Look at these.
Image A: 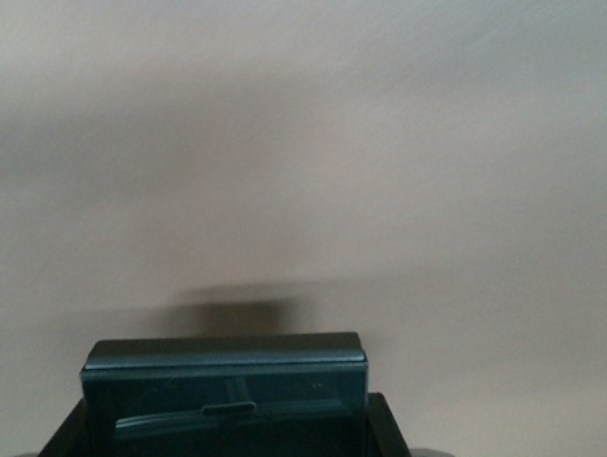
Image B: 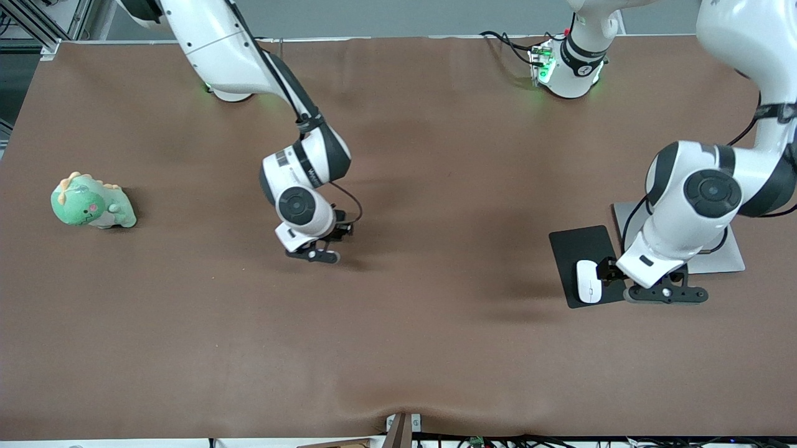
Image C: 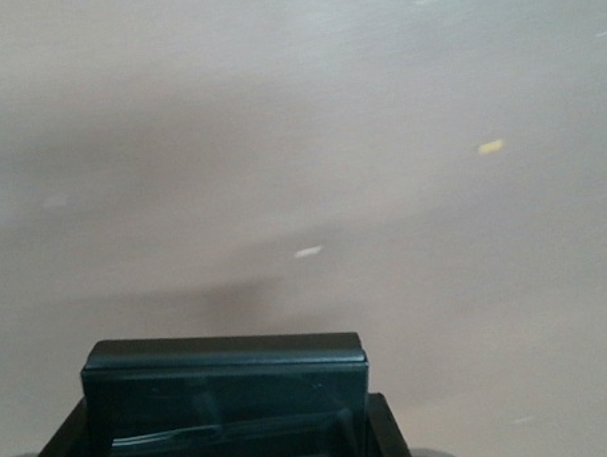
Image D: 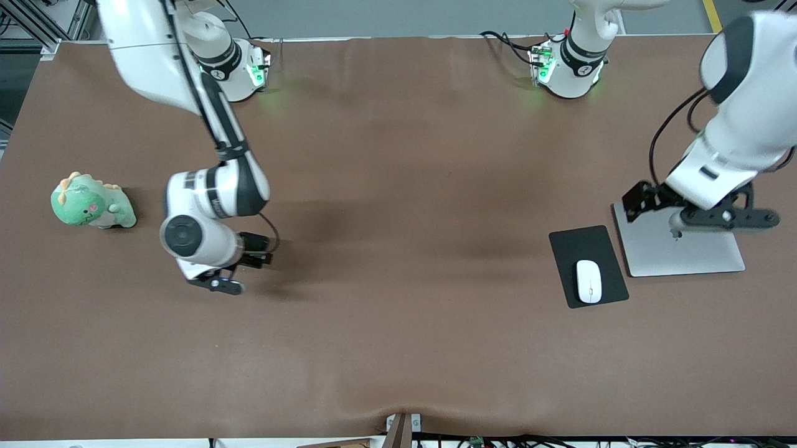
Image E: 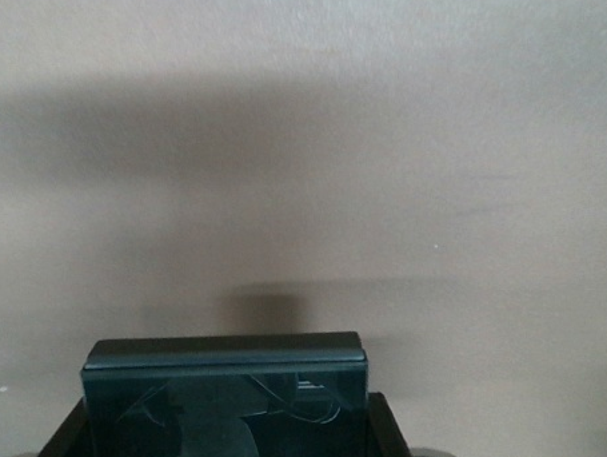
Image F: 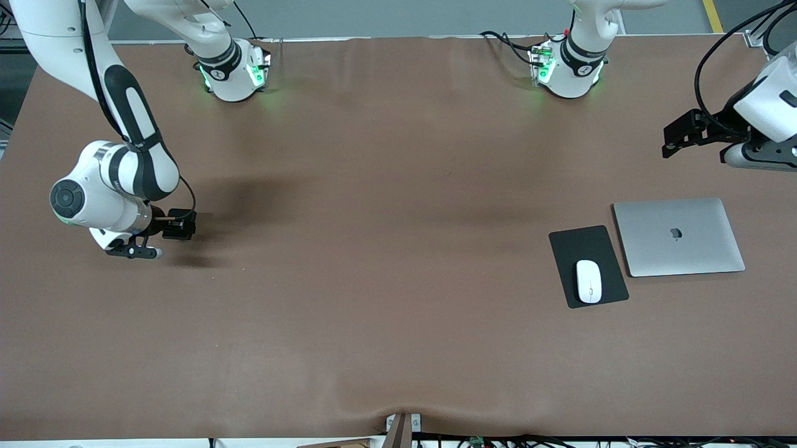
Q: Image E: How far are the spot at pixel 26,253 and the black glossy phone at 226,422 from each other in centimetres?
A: 9
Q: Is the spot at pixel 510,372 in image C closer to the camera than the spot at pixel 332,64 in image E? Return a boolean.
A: False
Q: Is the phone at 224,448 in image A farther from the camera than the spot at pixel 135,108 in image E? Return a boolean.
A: False
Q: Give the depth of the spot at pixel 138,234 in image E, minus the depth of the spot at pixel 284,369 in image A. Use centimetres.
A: 4
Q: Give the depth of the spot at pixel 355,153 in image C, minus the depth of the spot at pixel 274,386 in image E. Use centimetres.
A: 7
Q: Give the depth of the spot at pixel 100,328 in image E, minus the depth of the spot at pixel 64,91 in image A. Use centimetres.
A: 3
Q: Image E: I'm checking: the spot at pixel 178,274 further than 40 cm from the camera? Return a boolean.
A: False
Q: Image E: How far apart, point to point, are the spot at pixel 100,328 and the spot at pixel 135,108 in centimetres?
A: 8
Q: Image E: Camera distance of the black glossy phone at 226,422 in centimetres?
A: 13
